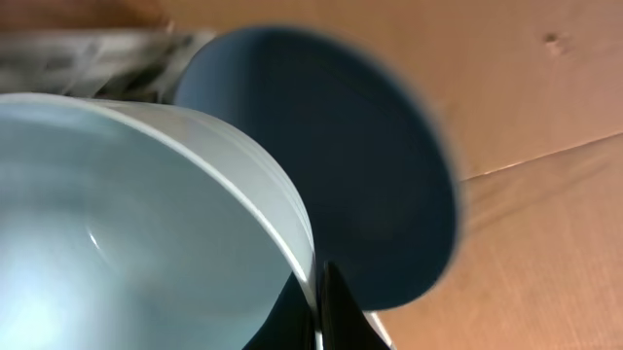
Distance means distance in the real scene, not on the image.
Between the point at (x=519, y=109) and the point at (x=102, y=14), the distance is 44 centimeters.
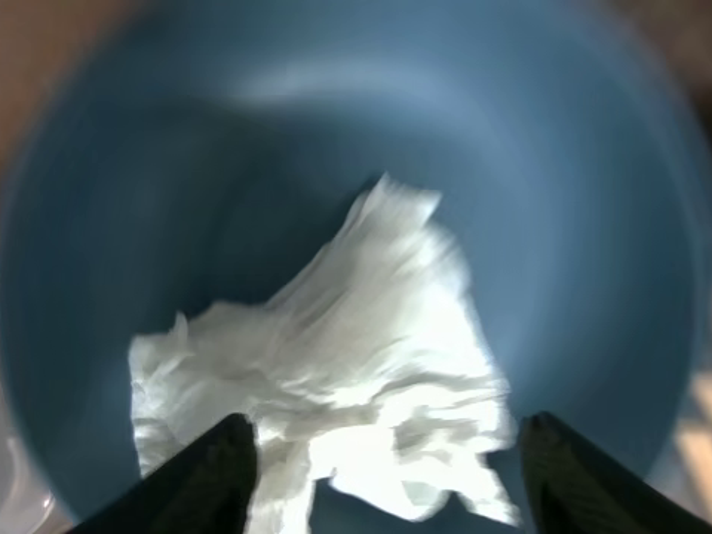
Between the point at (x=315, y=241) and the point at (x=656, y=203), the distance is 11 centimeters.
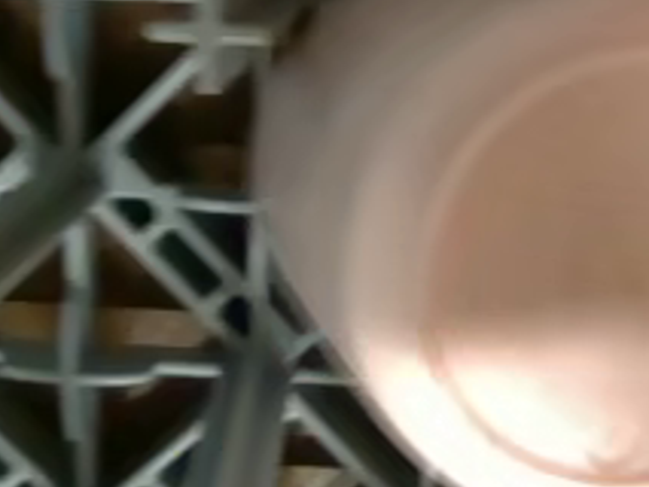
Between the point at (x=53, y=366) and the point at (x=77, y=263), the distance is 2 centimeters.
